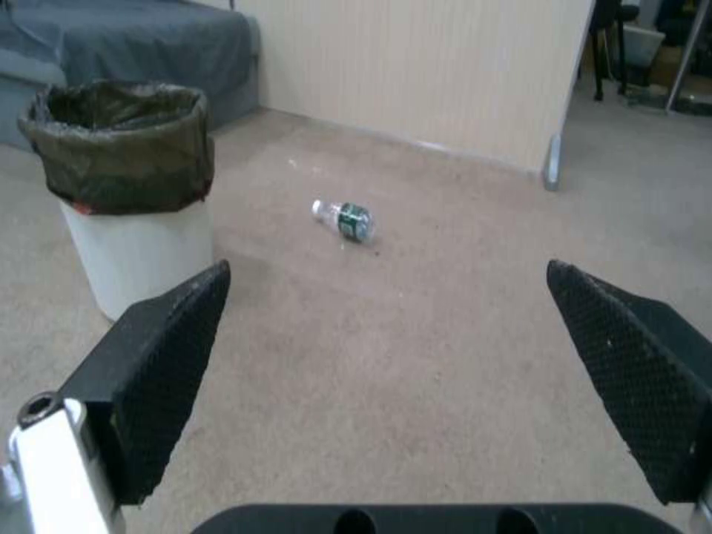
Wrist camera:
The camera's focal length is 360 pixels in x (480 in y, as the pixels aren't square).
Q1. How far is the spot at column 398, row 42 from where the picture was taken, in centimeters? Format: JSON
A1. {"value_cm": 139.6}

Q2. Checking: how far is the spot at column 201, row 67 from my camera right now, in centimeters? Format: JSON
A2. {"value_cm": 127.0}

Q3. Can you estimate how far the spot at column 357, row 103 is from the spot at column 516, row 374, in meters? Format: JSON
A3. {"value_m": 1.195}

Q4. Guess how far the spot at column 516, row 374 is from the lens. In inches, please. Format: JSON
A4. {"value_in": 23.5}

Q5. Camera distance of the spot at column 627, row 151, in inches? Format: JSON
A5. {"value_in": 66.4}

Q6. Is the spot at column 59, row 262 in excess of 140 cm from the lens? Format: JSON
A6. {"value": false}

